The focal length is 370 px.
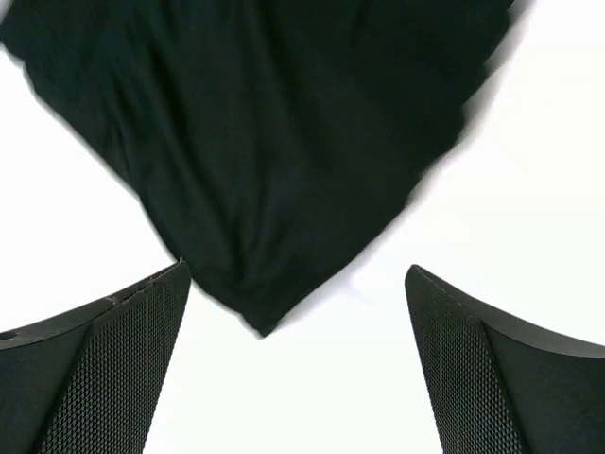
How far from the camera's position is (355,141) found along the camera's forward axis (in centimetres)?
21.4

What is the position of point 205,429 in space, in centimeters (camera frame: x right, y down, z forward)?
(-8.4, 16.4, 29.3)

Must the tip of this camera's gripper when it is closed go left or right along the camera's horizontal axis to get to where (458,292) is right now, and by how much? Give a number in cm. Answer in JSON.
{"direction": "right", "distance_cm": 5.0}

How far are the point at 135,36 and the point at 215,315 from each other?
195 millimetres

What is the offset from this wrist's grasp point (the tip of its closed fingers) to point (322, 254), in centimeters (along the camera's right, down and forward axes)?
(1.3, 0.0, 8.7)

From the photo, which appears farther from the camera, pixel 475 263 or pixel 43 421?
pixel 475 263

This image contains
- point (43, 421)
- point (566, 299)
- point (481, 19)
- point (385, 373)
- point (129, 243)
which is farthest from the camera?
point (129, 243)

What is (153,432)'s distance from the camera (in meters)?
0.305

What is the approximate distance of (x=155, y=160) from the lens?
9.71 inches

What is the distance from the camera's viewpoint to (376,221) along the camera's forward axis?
0.743ft

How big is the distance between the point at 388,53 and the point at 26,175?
286mm

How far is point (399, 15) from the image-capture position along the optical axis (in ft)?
0.653

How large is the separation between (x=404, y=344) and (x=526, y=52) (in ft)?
0.617

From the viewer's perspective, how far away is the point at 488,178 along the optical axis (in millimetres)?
216

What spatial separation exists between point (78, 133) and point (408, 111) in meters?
0.232

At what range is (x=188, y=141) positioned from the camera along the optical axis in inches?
9.42

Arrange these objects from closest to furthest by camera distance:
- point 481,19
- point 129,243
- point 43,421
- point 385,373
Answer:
point 43,421, point 481,19, point 385,373, point 129,243

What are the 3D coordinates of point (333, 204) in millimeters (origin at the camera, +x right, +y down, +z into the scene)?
(13, -12, 224)

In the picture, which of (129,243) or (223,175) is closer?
(223,175)

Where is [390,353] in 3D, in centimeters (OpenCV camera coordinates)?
(5.4, 8.6, 24.8)

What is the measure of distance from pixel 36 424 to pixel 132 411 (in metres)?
0.038

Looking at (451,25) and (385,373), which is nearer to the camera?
(451,25)

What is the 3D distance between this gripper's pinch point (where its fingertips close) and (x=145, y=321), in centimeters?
5.9

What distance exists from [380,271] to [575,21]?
174mm

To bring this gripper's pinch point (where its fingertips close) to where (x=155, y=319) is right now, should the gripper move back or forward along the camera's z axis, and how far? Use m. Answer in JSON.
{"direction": "back", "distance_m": 0.032}

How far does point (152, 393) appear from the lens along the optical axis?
0.116m

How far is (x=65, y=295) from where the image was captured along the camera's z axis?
302 mm
